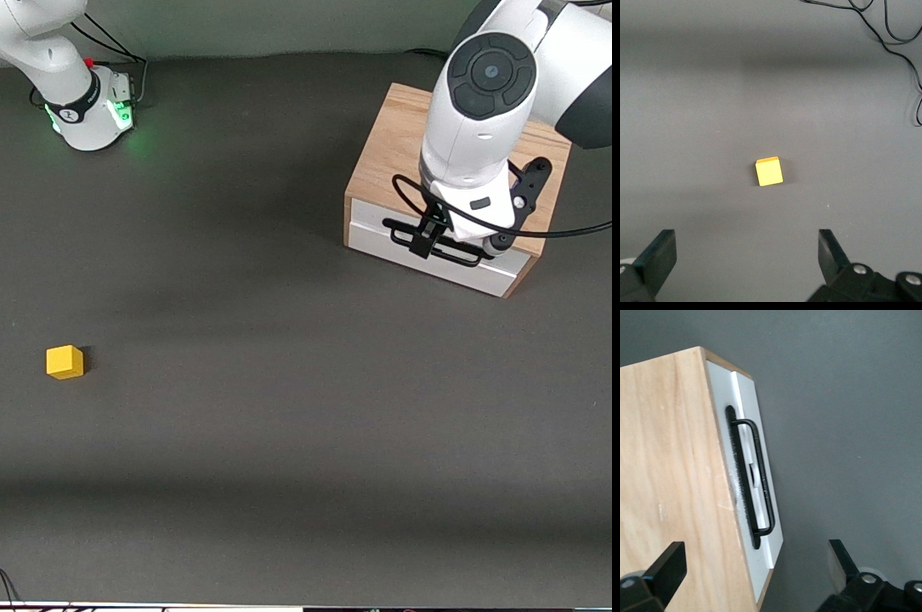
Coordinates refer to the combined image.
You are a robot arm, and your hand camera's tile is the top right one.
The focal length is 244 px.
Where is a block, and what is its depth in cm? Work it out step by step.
Location: (769, 171)
Edge pixels: (766, 158), (771, 184)
Apparent size = √((771 - 766)² + (184 - 158)²) = 26 px
Real size ≈ 5.7 cm
Depth = focal length · real size / apparent size = 244 · 5.7 / 26 = 53.5 cm
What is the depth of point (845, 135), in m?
0.55
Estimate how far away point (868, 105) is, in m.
0.55
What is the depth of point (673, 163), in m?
0.57
